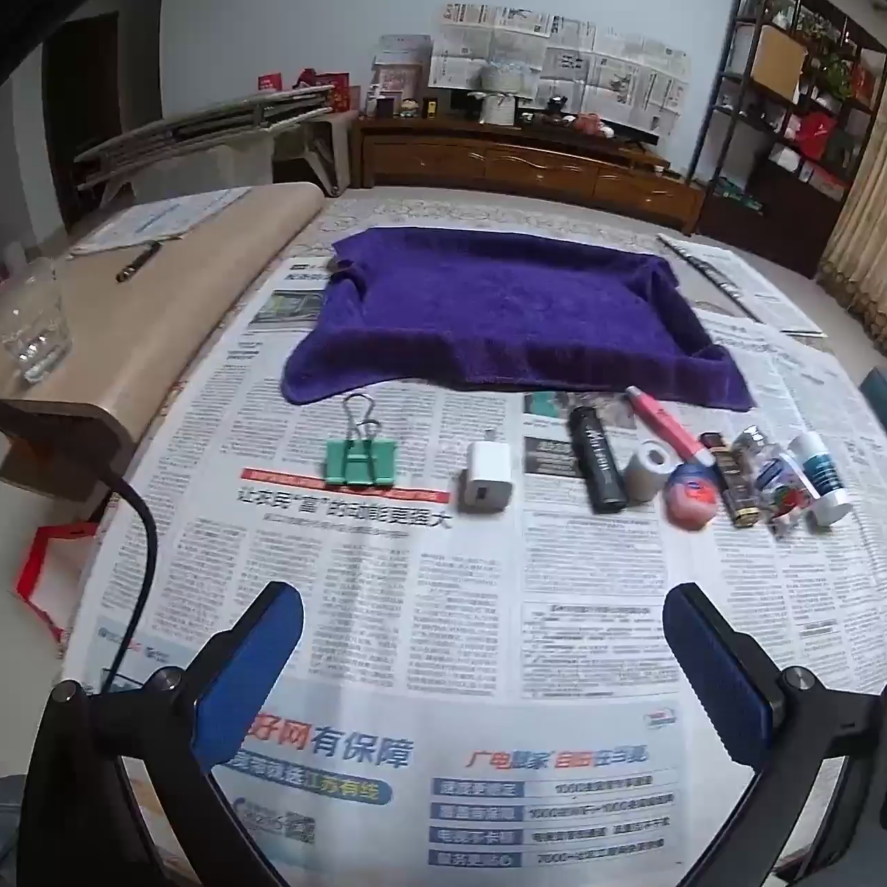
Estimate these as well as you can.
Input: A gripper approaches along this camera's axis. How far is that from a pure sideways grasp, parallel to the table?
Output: 50 deg
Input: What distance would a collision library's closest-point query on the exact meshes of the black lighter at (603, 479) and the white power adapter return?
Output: 5.3 cm
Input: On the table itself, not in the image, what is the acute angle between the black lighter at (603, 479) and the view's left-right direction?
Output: 85 deg
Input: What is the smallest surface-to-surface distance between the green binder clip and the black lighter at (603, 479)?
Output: 11.7 cm
